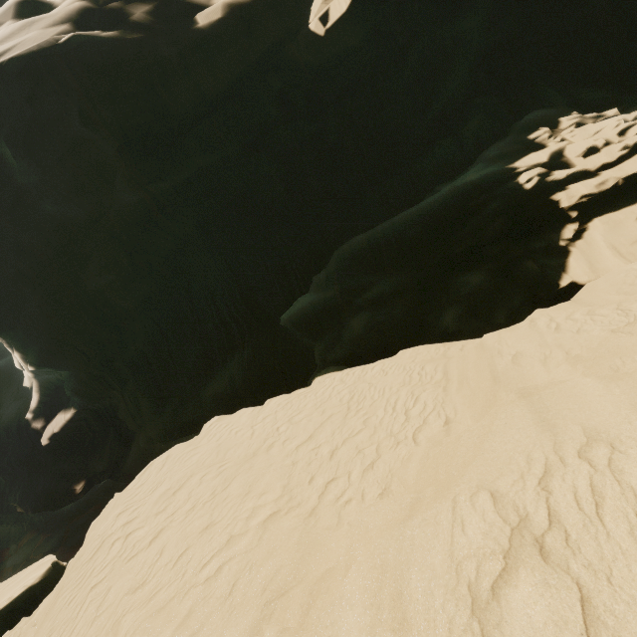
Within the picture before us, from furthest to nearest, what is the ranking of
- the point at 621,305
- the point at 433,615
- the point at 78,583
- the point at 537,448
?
the point at 78,583
the point at 621,305
the point at 537,448
the point at 433,615

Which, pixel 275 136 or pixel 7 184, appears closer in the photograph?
pixel 275 136

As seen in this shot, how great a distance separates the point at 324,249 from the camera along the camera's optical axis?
70.9ft

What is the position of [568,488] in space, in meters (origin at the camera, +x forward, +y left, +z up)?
(2.22, -1.75, -1.18)

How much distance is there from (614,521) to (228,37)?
2836cm

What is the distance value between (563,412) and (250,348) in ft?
72.8

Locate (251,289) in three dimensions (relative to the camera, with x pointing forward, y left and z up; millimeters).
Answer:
(23797, 5020, 2194)

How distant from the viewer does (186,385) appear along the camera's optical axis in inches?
1017

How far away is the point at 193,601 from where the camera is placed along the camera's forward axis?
4.93m

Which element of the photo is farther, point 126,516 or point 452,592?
point 126,516

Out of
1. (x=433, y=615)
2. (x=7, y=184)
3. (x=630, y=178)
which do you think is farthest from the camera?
(x=7, y=184)

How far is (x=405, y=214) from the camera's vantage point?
57.0 feet

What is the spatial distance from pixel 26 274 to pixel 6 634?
2617cm

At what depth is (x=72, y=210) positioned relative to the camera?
2452 cm

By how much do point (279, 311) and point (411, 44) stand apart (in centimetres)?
1759

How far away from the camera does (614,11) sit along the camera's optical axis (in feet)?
51.9

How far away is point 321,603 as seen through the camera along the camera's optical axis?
3051 millimetres

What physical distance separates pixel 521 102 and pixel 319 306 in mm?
15774

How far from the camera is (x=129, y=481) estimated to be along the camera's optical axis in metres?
32.7

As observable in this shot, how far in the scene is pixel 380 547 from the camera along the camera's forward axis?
2.56m

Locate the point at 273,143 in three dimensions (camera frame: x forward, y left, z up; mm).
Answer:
(20141, 2864, 11046)

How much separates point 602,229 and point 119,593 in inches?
696

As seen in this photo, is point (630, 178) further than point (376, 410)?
Yes
